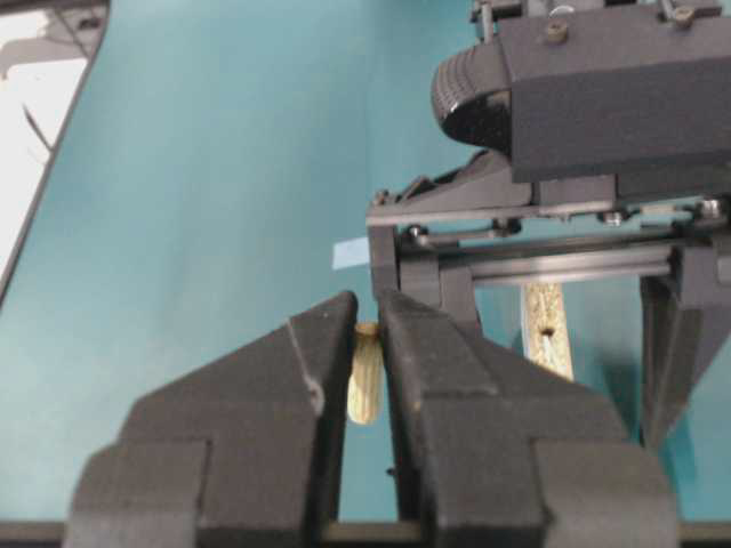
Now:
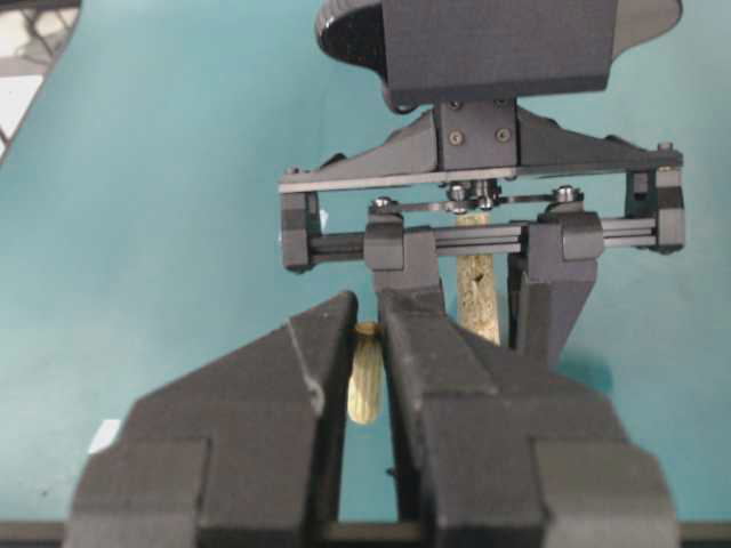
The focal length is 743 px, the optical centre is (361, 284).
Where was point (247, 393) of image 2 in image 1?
on the gripper
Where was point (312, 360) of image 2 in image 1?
on the gripper
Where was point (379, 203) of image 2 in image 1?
moved
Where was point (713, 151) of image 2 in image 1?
out of view
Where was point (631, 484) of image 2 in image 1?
on the gripper
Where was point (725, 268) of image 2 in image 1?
out of view
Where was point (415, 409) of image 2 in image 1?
on the gripper
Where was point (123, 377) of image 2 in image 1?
hidden
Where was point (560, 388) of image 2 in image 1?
on the gripper
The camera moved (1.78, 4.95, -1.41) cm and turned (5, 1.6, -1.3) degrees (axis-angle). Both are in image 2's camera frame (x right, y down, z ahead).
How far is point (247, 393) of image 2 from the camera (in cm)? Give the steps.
Match in image 1: it moves with the camera, so can't triangulate
Depth by eye ≈ 9.8 cm
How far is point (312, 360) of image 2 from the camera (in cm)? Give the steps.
Match in image 1: it moves with the camera, so can't triangulate
Depth by eye ≈ 11.2 cm
